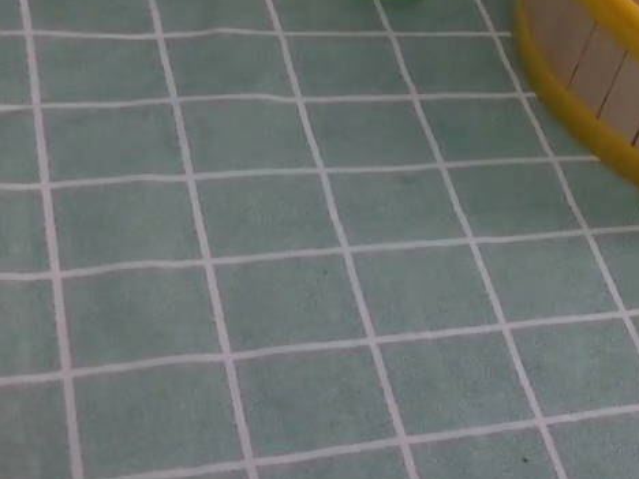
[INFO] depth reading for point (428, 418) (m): 0.402
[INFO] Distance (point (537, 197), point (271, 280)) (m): 0.120
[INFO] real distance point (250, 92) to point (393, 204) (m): 0.077
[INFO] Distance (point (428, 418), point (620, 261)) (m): 0.116
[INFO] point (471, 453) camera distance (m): 0.395
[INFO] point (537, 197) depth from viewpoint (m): 0.485
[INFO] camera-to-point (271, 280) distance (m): 0.431
